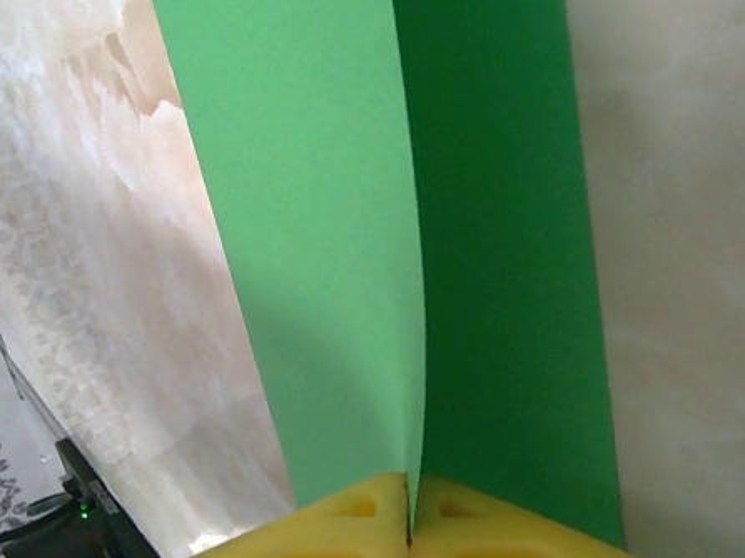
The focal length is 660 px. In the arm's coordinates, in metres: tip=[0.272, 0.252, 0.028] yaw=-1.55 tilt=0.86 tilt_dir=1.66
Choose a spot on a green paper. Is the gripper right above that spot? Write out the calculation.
Green paper: pixel (518, 430)
Spot straight below the gripper: (491, 448)
Gap right in the image ≈ 0.007 m
Gap up in the image ≈ 0.012 m
Image right, in the arm's axes = (cos(yaw), sin(yaw)) = (cos(-1.55), sin(-1.55)) = (0.021, -1.000)
Image up, in the arm's axes = (-sin(yaw), cos(yaw)) = (1.000, 0.021)
Move = gap right × image right + gap up × image up = 0.007 × (0.021, -1.000) + 0.012 × (1.000, 0.021) = (0.012, -0.007) m
Target = tip + move = (0.272, 0.252) + (0.012, -0.007) = (0.284, 0.245) m
Distance to move = √(0.012² + (-0.007)²) = 0.014 m
Lined up (within 0.02 m)? 0.014 < 0.02, so yes
